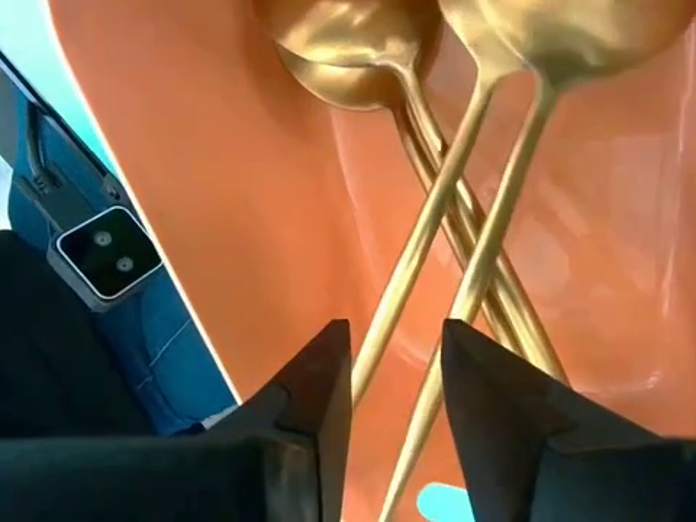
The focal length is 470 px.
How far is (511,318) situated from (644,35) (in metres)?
0.071

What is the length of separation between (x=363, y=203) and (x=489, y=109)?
6.2 centimetres

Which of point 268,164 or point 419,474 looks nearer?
point 268,164

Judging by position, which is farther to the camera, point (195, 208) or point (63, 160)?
point (63, 160)

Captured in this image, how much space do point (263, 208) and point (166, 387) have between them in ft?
1.513

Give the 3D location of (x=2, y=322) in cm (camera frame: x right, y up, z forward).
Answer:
(-36.7, -6.5, 50.2)

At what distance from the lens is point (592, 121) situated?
0.127 meters

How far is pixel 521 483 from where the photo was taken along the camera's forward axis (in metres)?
0.069

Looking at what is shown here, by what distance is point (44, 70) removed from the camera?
24.3 centimetres

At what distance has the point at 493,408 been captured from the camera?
7.7 centimetres

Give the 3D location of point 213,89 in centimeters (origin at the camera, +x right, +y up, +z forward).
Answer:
(-3.9, 5.0, 13.8)

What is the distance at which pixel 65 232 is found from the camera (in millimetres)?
242

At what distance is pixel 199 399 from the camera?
54.2cm

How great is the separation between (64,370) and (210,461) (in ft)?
1.881

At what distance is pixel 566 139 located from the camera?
0.134 meters

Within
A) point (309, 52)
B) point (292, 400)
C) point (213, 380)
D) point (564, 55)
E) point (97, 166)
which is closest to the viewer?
point (292, 400)

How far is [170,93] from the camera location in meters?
0.128

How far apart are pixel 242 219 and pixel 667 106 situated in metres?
0.122

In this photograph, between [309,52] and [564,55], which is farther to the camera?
[309,52]

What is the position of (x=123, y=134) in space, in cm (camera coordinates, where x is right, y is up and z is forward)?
(-5.7, 3.2, 11.9)

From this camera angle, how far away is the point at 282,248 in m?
0.164

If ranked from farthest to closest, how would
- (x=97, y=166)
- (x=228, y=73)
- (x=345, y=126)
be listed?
(x=97, y=166) > (x=345, y=126) > (x=228, y=73)

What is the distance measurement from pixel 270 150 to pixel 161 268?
0.456ft
